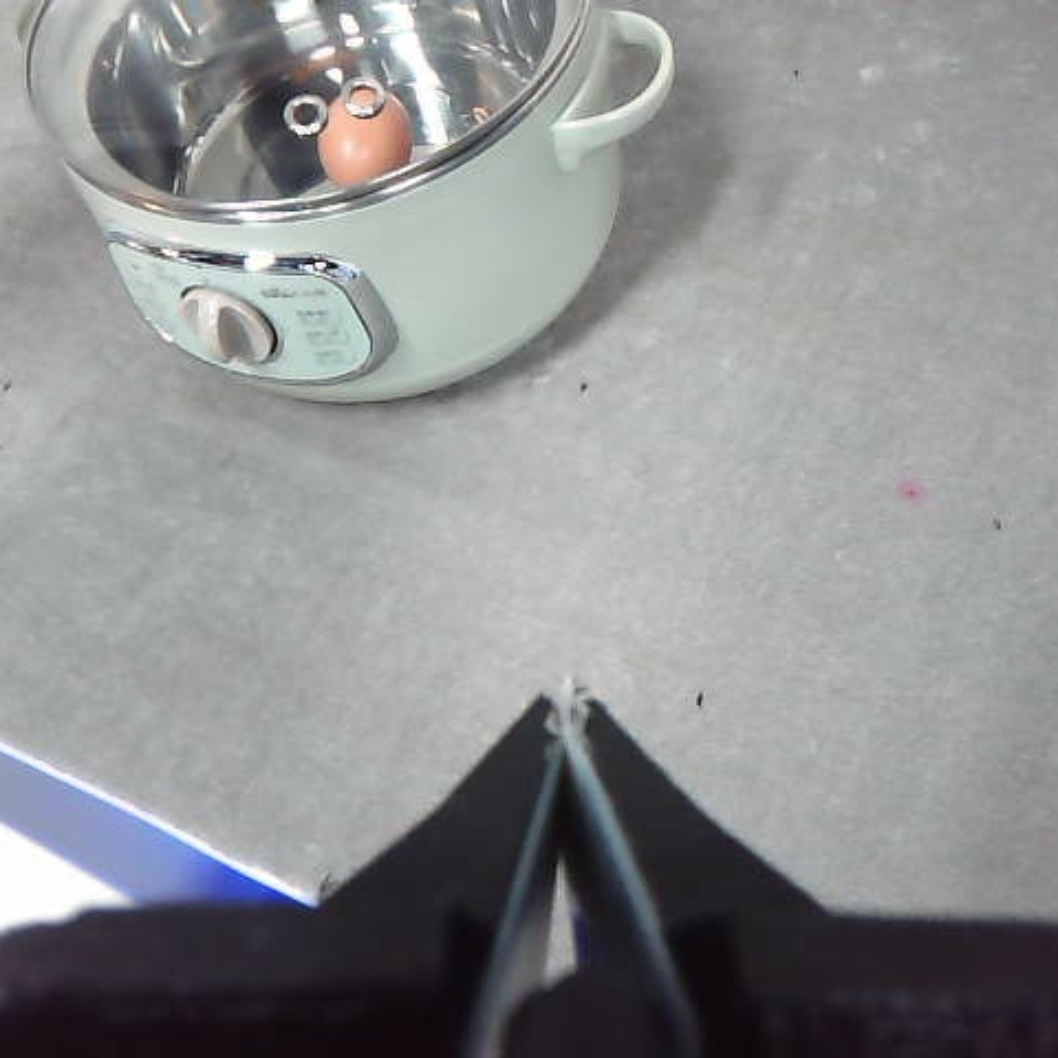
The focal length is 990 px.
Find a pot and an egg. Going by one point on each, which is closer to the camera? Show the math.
Pot: at (349, 243), depth: about 37.6 cm
Egg: at (366, 144), depth: about 43.5 cm
Compare the depths: 37.6 < 43.5
Answer: pot
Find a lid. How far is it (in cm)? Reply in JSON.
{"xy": [294, 100], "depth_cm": 49.2}
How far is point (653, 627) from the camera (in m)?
0.42
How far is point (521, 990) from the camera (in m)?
0.10
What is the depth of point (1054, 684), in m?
0.39
